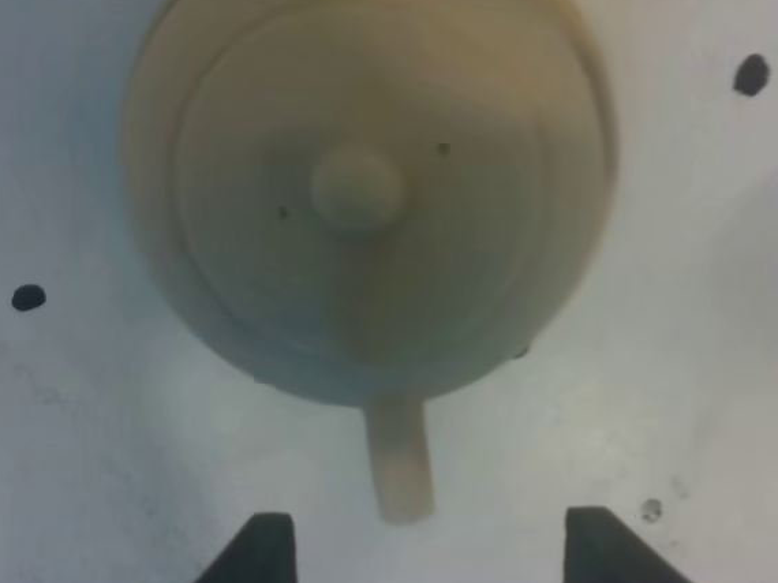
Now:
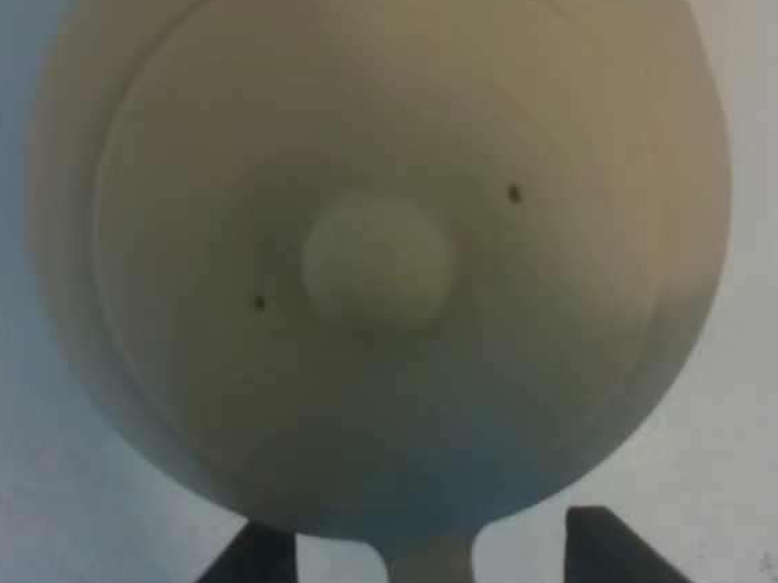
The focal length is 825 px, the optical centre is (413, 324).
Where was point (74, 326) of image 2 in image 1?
[134, 266]
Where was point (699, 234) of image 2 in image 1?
[616, 211]
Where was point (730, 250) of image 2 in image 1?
[640, 225]
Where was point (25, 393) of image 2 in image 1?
[92, 319]
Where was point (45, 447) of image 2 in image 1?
[105, 362]
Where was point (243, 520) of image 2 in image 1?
[257, 429]
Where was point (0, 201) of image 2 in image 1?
[84, 167]
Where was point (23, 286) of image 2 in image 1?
[97, 233]
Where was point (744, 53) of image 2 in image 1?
[649, 74]
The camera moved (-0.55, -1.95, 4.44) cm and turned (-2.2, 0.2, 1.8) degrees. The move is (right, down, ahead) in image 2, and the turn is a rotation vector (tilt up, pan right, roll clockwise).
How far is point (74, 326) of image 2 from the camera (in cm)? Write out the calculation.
In image 1: (134, 266)
Lens distortion: small
With the camera's turn undone = (134, 266) rotated by (2.2, -0.2, -1.8) degrees = (128, 243)
Parallax in y = 243 - 326 = -83 px
Pixels from centre = 243 - 324 = -81 px
Depth = (focal length * move down - pixels from centre * move ahead) / parallax = (825 * (-1.95) - (-81) * 4.44) / (-83) = (-1608.75 - (-359.64)) / (-83) = -1249.11 / (-83) = 15.0 cm
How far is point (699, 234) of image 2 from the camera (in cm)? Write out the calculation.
In image 1: (616, 211)
Lens distortion: small
With the camera's turn undone = (616, 211) rotated by (2.2, -0.2, -1.8) degrees = (610, 172)
Parallax in x = 610 - 699 = -89 px
Pixels from centre = 610 - 413 = 197 px
Depth = (focal length * move right - pixels from centre * move ahead) / parallax = (825 * (-0.55) - 197 * 4.44) / (-89) = (-453.75 - 874.68) / (-89) = -1328.43 / (-89) = 14.9 cm
